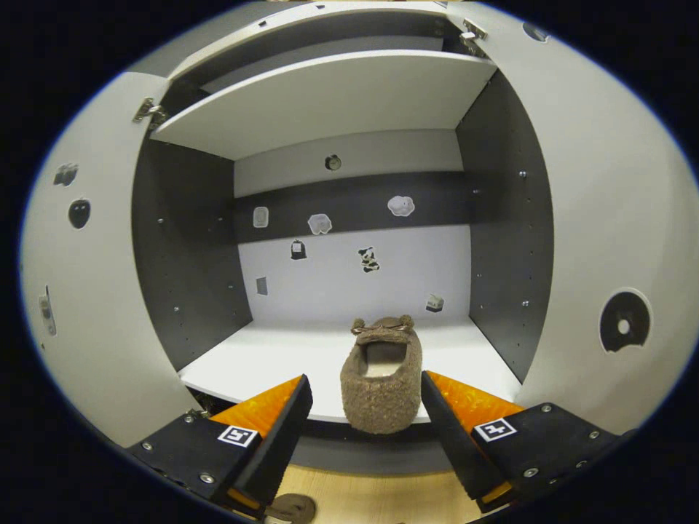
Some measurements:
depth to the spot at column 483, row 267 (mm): 364
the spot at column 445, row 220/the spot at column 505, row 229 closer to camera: spot at column 505, row 229
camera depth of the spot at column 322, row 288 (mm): 494
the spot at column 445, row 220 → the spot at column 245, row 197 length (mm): 447
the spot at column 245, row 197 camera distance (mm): 487
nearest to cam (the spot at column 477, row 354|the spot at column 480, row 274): spot at column 477, row 354
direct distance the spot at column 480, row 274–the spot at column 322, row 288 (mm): 322
